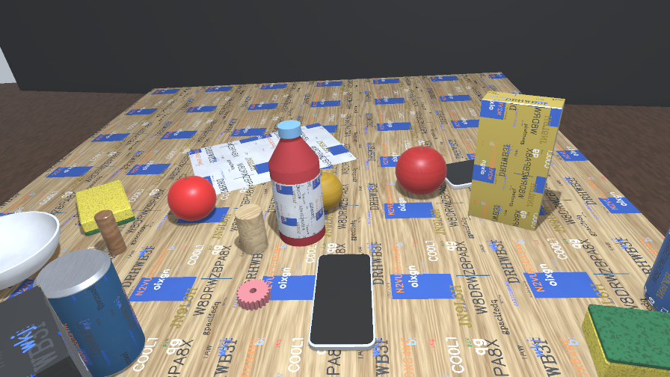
Need the closer of the phone located at (x=342, y=304) and the cylinder located at (x=110, y=232) to the camera.
Answer: The phone is in front.
distance camera the spot at pixel (x=273, y=149)
Answer: It's about 878 mm away.
Checking: how far is the phone located at (x=342, y=304) from the cylinder located at (x=110, y=232)?
Answer: Somewhere around 344 mm.
Of the spot at pixel (x=526, y=131) and the spot at pixel (x=197, y=164), which lies nearer to the camera?
Answer: The closer one is the spot at pixel (x=526, y=131).
Not the pixel distance, the real one: how far is the spot at pixel (x=273, y=149) from the spot at pixel (x=421, y=161)?
Answer: 350 mm
Kindly provide the distance between the spot at pixel (x=197, y=164) and the spot at pixel (x=526, y=131).
Answer: 602 mm or so.
Is the spot at pixel (x=17, y=203) nearer to the point the photo was taken from than the spot at pixel (x=53, y=295)? (yes/no)
Answer: no
Range to the spot at pixel (x=421, y=161)?
Answer: I'd estimate 649 mm.
